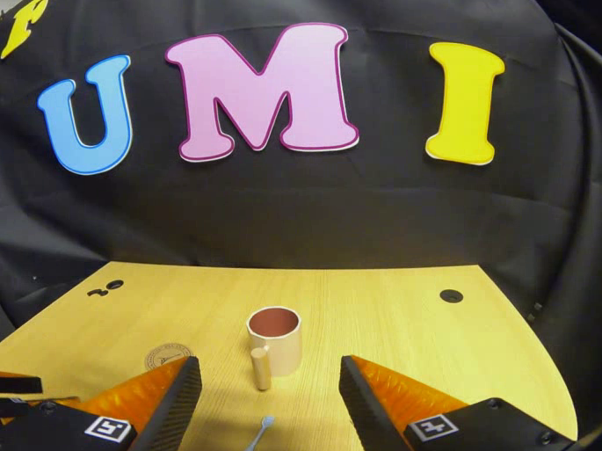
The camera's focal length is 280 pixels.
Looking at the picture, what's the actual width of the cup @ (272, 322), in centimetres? ~6.9 cm
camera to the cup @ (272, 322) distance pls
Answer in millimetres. ~423 mm
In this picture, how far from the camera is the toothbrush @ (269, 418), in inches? ~12.1 in
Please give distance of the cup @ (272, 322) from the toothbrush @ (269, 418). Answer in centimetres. ~17.2 cm
